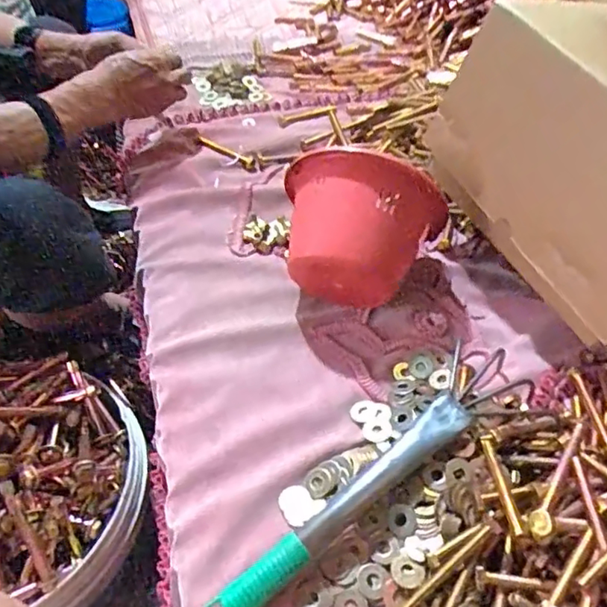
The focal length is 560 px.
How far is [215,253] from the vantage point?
0.679 metres

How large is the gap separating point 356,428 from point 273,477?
0.092 meters

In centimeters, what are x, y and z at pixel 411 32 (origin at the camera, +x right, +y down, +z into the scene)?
(22.3, -55.7, 114.4)

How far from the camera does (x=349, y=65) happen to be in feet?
3.336

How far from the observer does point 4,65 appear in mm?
970

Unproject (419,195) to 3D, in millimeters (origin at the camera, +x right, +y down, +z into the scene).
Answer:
(114, -106, 549)

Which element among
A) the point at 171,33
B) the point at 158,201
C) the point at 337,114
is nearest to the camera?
the point at 158,201

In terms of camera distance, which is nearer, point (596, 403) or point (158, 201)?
point (596, 403)

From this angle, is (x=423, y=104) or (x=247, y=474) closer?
(x=247, y=474)

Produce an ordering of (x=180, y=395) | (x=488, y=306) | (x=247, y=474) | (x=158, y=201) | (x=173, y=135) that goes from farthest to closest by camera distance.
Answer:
1. (x=173, y=135)
2. (x=158, y=201)
3. (x=488, y=306)
4. (x=180, y=395)
5. (x=247, y=474)

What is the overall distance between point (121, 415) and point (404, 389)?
33.3 centimetres

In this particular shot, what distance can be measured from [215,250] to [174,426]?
0.239m

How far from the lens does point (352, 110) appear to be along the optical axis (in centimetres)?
92.0

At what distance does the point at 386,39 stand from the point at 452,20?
0.131 m

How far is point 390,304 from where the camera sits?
0.611 m

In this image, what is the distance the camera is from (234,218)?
717 millimetres

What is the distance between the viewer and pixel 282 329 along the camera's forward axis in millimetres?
598

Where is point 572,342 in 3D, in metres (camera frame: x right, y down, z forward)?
(0.281, 0.041, 0.582)

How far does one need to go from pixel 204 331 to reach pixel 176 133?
0.381 m

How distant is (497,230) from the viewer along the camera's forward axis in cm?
59.1

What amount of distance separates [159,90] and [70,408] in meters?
0.454

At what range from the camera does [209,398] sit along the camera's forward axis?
0.546 m

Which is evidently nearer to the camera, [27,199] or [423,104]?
[27,199]
